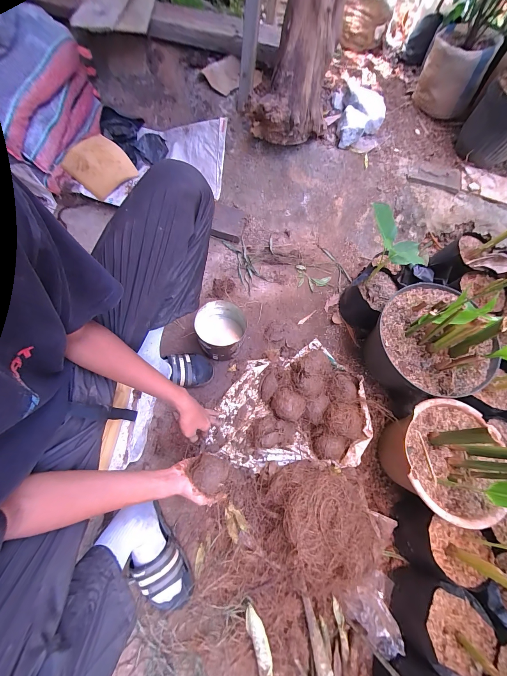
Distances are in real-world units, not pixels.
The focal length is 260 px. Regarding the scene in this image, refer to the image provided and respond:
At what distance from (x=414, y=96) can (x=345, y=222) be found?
658 mm

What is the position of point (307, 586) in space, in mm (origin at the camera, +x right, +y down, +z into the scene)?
(130, 592, 621)

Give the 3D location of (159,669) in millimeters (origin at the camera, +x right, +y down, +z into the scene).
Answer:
(-211, 743, 583)

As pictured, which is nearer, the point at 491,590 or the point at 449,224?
the point at 491,590

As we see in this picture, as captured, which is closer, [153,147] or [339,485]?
[339,485]

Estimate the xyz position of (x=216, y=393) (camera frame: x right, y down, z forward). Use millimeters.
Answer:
(-117, 176, 824)

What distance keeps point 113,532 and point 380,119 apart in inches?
59.26

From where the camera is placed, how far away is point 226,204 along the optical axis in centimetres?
104.9

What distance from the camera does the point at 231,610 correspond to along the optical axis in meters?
0.589

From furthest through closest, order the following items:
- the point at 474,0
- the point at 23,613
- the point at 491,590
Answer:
the point at 474,0 > the point at 491,590 > the point at 23,613

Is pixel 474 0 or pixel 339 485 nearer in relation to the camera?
pixel 339 485

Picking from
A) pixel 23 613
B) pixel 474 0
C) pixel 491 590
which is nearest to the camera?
pixel 23 613

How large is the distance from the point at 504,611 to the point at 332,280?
96.4 centimetres

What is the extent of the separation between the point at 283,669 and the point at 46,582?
58.0 cm

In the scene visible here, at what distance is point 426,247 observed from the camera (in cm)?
106.7

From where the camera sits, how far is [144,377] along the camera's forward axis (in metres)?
0.501

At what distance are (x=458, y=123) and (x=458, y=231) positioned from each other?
1.405 ft

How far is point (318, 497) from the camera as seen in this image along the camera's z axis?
62.2 centimetres

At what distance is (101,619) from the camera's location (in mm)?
424

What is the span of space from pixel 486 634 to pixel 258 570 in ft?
1.596

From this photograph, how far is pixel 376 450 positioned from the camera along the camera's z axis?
2.613ft

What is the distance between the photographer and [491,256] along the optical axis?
2.930 feet

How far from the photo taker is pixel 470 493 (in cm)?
61.7
